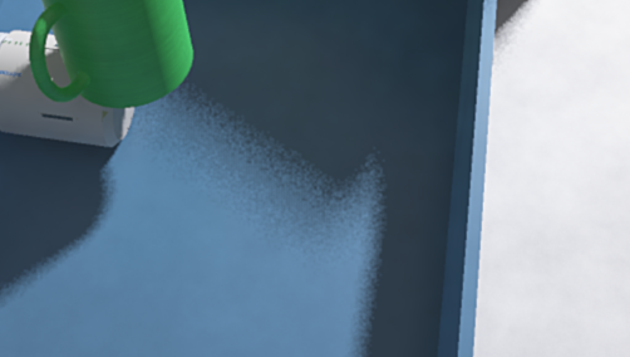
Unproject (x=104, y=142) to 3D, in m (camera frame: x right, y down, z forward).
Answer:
(-0.152, -0.026, 0.719)

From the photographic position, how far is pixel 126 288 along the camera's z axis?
69.4cm

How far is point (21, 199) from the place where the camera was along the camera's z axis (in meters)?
0.729

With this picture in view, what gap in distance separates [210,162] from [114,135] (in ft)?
0.247

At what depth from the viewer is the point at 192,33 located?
81.3 cm

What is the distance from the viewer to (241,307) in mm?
689

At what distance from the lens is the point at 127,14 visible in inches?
23.90

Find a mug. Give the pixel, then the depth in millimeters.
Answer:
[114,19], 606 millimeters

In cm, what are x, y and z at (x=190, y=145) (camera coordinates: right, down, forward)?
(-9.5, -2.5, 75.7)

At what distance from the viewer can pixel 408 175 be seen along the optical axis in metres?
0.748

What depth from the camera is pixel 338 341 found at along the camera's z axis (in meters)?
0.679

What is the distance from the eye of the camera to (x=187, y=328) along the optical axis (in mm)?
680
